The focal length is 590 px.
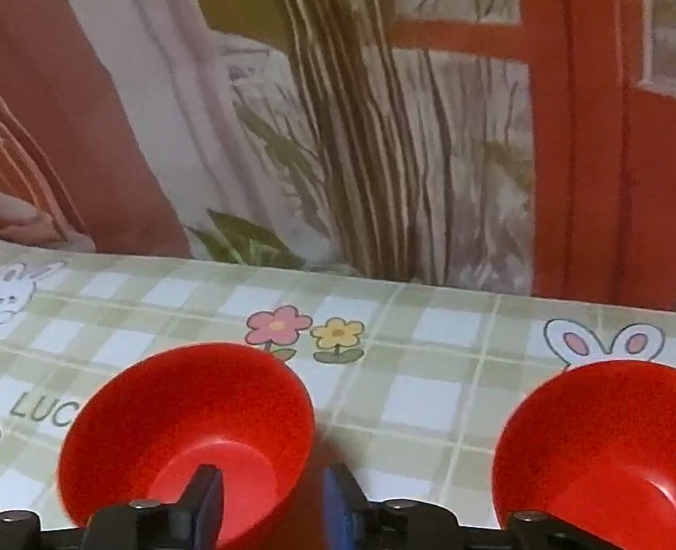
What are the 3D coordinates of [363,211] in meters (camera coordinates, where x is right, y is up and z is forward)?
(0.018, 0.045, 0.418)

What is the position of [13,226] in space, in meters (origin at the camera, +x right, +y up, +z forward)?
(-0.331, 0.057, 0.545)

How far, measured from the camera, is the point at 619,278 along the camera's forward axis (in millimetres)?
355

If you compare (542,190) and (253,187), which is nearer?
(542,190)

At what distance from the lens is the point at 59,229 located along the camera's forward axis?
0.535 metres

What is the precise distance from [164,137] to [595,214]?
0.303m

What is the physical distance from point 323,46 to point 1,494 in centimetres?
32.2

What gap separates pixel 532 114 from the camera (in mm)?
316

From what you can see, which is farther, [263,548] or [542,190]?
[542,190]

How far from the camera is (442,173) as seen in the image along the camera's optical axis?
36.8 cm

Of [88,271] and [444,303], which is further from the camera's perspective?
[88,271]

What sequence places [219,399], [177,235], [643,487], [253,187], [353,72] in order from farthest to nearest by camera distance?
[177,235] → [253,187] → [353,72] → [219,399] → [643,487]

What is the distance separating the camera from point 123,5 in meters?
0.342

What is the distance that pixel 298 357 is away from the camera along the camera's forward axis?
0.340 m

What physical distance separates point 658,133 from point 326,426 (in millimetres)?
244

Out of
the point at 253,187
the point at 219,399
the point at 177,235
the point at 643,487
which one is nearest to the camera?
the point at 643,487

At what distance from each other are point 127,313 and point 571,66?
32.9 centimetres

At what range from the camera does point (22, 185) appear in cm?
49.7

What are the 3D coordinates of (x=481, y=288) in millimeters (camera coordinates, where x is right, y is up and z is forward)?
(102, -8, 415)

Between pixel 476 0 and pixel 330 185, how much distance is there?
169 mm

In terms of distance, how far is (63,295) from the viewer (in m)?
0.434

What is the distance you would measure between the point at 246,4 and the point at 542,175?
0.201 meters

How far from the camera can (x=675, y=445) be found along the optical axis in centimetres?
22.0
